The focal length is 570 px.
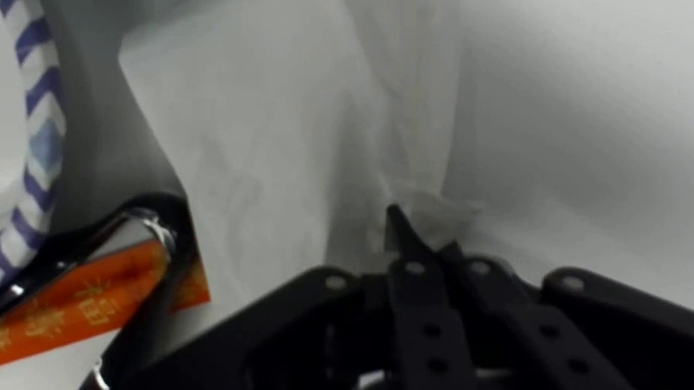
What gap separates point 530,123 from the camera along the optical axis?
0.529 feet

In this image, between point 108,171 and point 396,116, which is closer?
point 396,116

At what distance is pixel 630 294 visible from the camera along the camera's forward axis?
12.2cm

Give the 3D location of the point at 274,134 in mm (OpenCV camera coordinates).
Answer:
(-22, -18, 168)

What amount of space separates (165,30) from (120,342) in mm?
101

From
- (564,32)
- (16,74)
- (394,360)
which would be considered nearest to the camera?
(394,360)

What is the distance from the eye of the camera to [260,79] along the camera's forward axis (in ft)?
0.55

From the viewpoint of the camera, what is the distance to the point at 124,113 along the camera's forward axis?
7.30 inches

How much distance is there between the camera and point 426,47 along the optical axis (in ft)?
0.52

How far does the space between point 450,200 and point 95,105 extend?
12.1cm

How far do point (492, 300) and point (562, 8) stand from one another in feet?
0.28

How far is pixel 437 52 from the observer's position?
6.26 inches

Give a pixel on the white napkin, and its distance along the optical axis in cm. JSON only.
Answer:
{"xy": [264, 125], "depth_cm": 16.8}

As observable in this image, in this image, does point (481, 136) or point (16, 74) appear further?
point (16, 74)

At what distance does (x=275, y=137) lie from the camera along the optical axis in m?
0.17

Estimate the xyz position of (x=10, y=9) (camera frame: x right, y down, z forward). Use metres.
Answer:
(-0.091, -0.050, 0.147)

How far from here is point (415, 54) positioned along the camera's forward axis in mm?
158

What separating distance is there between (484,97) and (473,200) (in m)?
0.03
